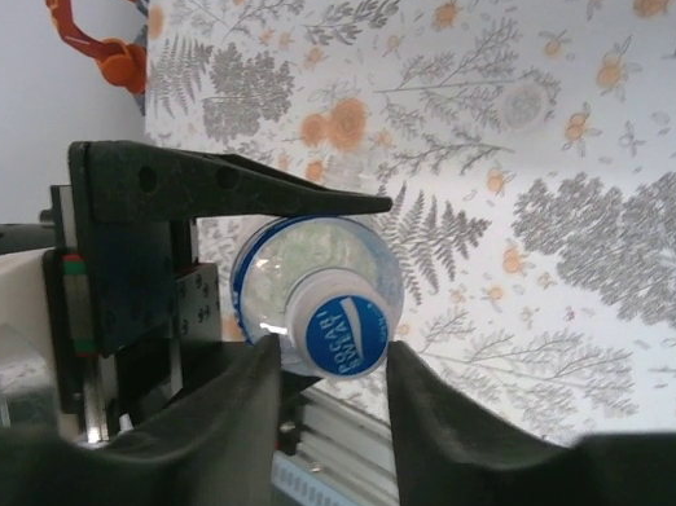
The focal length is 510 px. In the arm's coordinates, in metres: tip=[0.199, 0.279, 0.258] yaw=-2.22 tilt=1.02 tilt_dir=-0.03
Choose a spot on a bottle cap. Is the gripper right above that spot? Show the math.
Bottle cap: at (338, 317)
Where the gripper would land: (333, 348)
Error right in the picture ≈ 0.004 m
Error up in the picture ≈ 0.009 m
Picture right, in the arm's axes = (cos(yaw), sin(yaw)) = (cos(-2.22), sin(-2.22)) = (-0.605, -0.797)
Picture up, in the arm's axes = (-sin(yaw), cos(yaw)) = (0.797, -0.605)
Move = error right × picture right + error up × picture up = 0.004 × (-0.605, -0.797) + 0.009 × (0.797, -0.605) = (0.005, -0.009) m
Goal = tip + move = (0.199, 0.279) + (0.005, -0.009) = (0.204, 0.270) m
Length of the move = √(0.005² + (-0.009)²) = 0.010 m
Lined up (within 0.02 m)? 0.010 < 0.02, so yes
